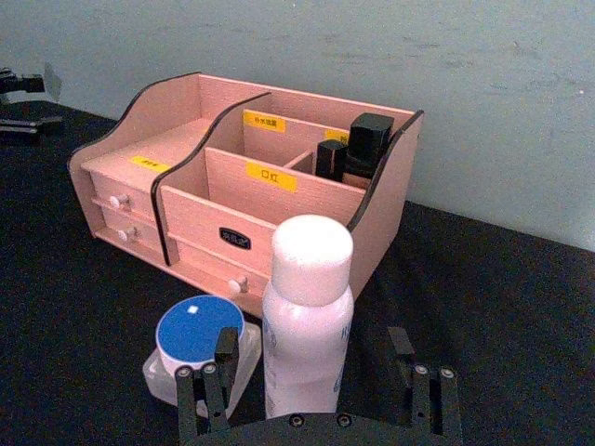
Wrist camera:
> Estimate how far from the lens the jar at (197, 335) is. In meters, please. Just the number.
0.222
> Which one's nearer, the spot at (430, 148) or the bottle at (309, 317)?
bottle at (309, 317)
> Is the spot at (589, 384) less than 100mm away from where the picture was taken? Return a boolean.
False
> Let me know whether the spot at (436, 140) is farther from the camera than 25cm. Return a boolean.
True
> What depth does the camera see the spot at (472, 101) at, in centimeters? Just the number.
39.5
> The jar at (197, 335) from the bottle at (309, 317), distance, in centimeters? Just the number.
9.6
